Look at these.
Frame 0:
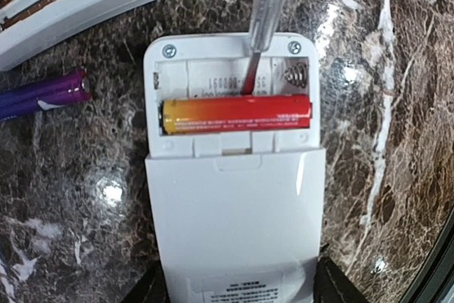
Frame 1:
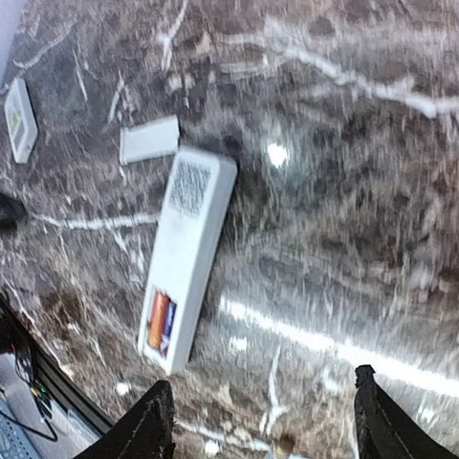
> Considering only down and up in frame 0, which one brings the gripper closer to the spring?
Up
